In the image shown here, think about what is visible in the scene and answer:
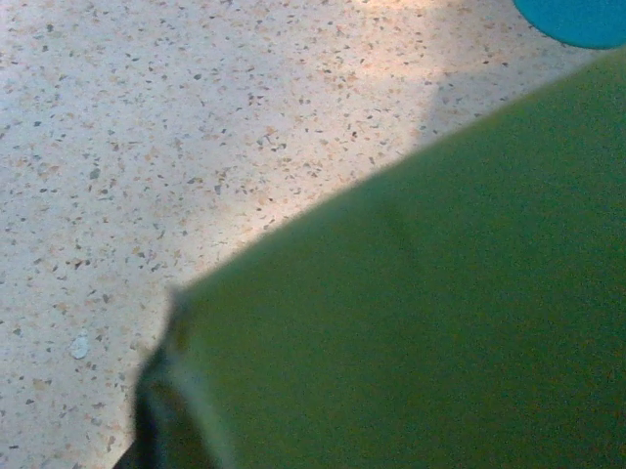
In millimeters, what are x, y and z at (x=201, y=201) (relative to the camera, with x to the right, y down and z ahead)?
(-46, -13, 158)

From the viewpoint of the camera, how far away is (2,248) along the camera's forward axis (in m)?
0.154

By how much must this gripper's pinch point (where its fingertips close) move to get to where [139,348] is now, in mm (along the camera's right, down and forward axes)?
(-67, 9, 49)

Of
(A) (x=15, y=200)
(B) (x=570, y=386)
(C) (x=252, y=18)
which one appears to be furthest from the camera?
(C) (x=252, y=18)

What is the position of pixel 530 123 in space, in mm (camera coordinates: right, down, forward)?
(95, -48, 164)

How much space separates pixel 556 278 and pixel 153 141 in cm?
17.2

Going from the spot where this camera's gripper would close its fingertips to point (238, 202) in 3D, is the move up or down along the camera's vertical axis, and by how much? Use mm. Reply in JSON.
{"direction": "up", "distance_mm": 47}

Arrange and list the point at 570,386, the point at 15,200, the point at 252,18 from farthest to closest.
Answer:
the point at 252,18 → the point at 15,200 → the point at 570,386

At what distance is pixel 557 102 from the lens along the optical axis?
16.6 cm

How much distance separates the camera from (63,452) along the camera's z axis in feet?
0.438

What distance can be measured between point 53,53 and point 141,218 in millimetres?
98

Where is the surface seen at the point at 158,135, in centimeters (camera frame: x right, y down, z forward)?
(-6.8, -4.3, 16.6)

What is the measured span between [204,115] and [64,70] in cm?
7.3

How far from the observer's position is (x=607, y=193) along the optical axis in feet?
0.491

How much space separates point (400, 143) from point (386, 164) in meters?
0.012

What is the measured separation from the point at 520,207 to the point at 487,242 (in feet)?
0.070

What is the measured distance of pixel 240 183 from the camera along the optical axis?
159mm

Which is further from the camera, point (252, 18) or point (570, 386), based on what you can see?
point (252, 18)

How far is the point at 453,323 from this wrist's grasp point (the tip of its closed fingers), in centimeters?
6.5

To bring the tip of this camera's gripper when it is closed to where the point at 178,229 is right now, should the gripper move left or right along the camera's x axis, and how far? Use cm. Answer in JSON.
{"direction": "left", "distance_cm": 5.6}

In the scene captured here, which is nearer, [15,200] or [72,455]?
[72,455]

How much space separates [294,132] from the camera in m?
0.165

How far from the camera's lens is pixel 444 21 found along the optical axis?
0.179 m

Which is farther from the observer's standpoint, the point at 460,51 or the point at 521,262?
the point at 460,51

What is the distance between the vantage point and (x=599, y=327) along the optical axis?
135 mm

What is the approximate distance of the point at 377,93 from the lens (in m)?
0.170

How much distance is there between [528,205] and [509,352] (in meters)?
0.058
